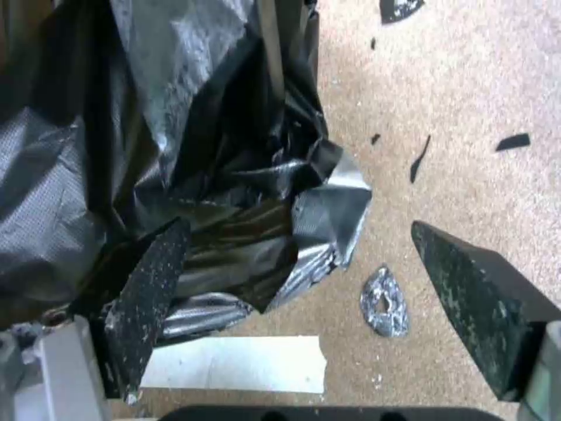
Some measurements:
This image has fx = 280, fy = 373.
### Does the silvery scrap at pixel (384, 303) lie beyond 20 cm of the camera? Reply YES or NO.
YES

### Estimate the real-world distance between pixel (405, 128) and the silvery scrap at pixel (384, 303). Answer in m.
0.187

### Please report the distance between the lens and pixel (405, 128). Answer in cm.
40.5

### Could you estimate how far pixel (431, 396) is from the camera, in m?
0.340

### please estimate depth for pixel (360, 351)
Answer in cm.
37.1

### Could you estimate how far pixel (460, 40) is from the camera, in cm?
40.4

